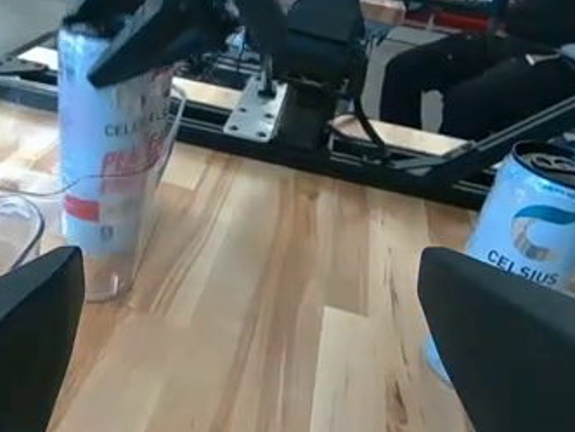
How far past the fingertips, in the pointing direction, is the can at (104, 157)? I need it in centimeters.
Approx. 22.2 cm.

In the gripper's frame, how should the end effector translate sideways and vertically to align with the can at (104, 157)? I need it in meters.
0.073 m to the left, 0.048 m down.

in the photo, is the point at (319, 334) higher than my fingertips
No.

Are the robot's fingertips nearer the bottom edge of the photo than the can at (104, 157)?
Yes.

